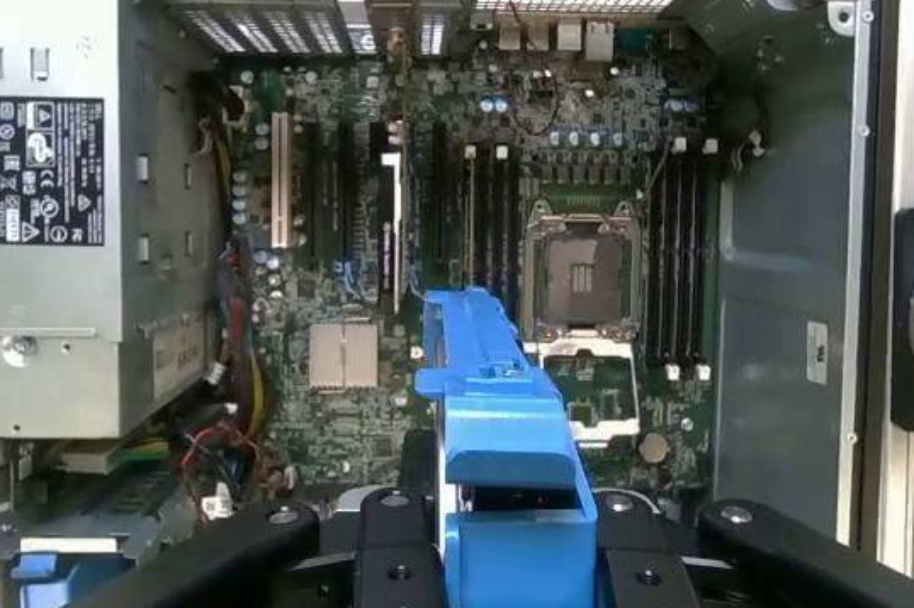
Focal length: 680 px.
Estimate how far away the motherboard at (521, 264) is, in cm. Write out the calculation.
True size ≈ 30.9 cm
Opposite edges: (248, 271), (712, 260)
Size in the image = √((712 − 248)² + (271 − 260)²) = 464 px
Distance from the camera = focal length × true size / size in the image = 680 × 30.9 / 464 = 45.3 cm
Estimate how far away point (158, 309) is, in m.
0.34
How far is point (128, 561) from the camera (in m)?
0.31
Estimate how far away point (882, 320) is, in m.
0.31
